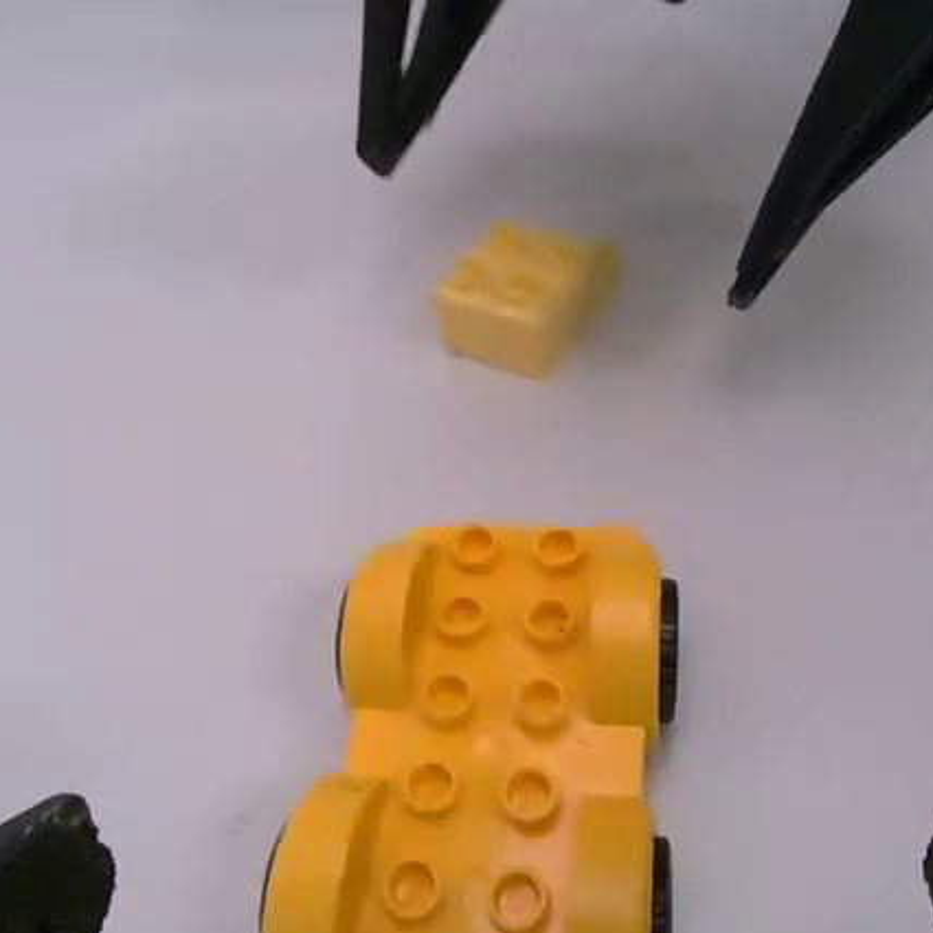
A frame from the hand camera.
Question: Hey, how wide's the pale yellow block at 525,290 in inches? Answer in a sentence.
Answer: The true width of the pale yellow block at 525,290 is 1.6 in.

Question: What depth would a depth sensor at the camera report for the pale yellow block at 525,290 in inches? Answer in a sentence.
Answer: In camera coordinates, the pale yellow block at 525,290 has a depth of 8.5 in.

